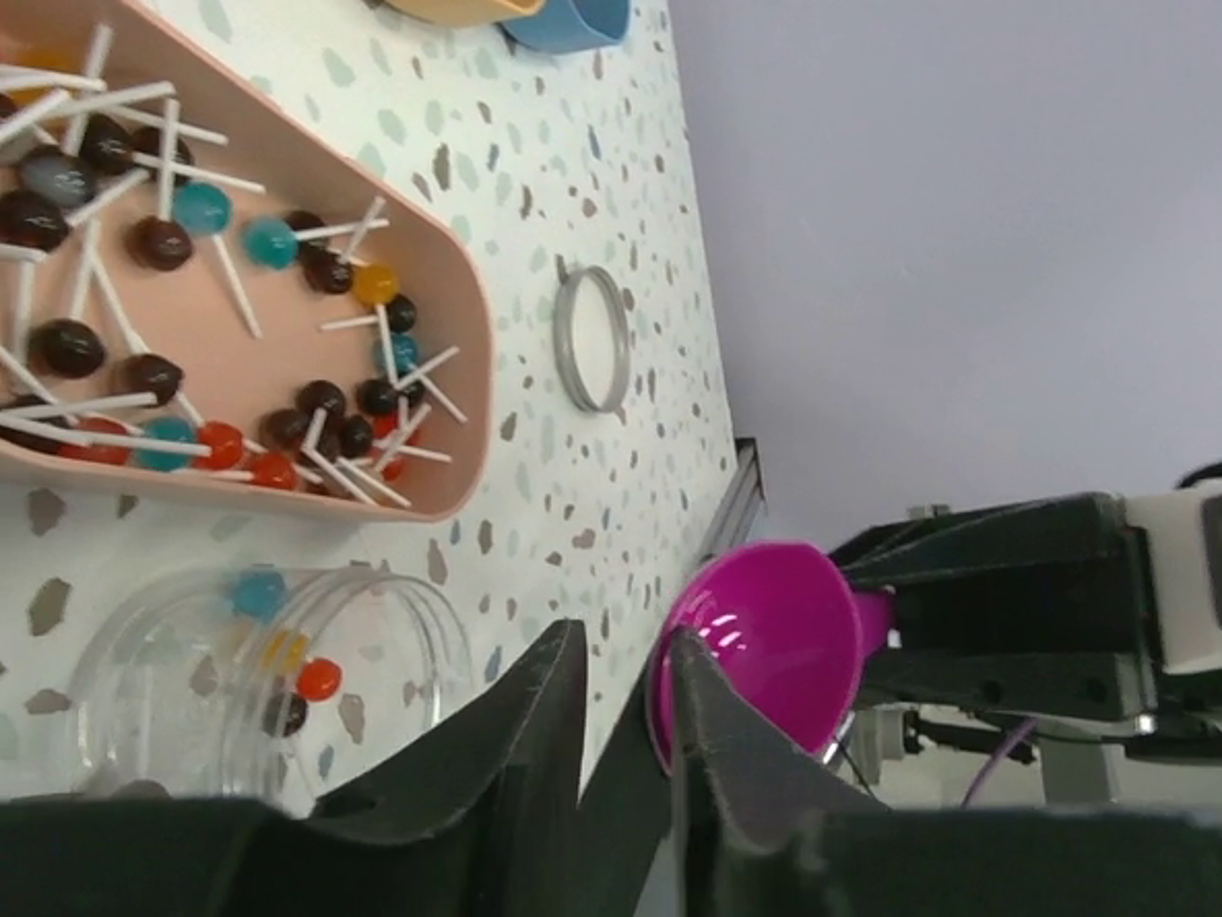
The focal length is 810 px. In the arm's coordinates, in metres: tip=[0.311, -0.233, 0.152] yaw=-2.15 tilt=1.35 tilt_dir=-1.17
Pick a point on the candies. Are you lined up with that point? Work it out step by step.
Candies: at (164, 244)
Where the gripper would land if it went straight down: (94, 620)
Gap right in the picture ≈ -0.001 m
Gap up in the picture ≈ 0.095 m
Picture right, in the arm's axes = (cos(yaw), sin(yaw)) = (cos(-2.15), sin(-2.15)) = (-0.547, -0.837)
Picture up, in the arm's axes = (-sin(yaw), cos(yaw)) = (0.837, -0.547)
Move = gap right × picture right + gap up × picture up = -0.001 × (-0.547, -0.837) + 0.095 × (0.837, -0.547) = (0.080, -0.051) m
Goal = tip + move = (0.311, -0.233) + (0.080, -0.051) = (0.391, -0.284) m
Distance to move = √(0.080² + (-0.051)²) = 0.095 m
Lined up (within 0.02 m)? 0.095 ≥ 0.02, so no
